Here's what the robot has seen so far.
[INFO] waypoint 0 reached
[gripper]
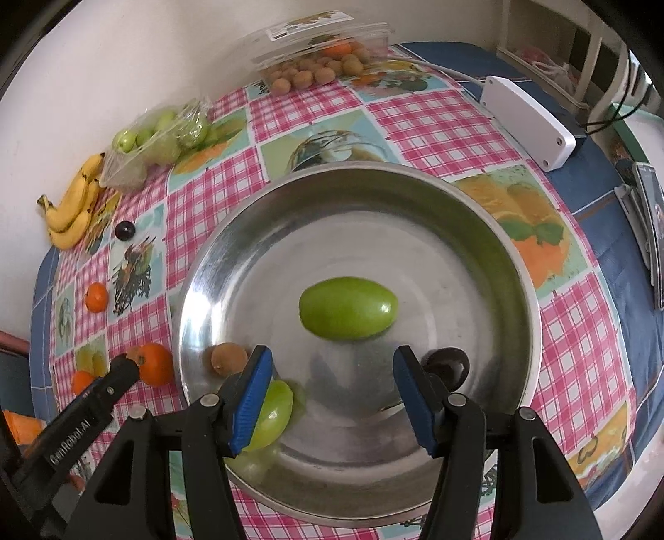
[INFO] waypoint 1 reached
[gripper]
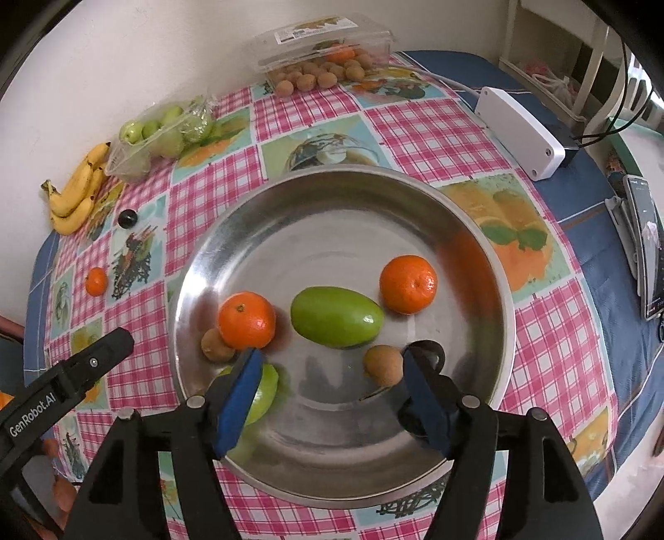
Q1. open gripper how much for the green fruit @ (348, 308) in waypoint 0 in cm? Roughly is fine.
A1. Just about 4 cm.

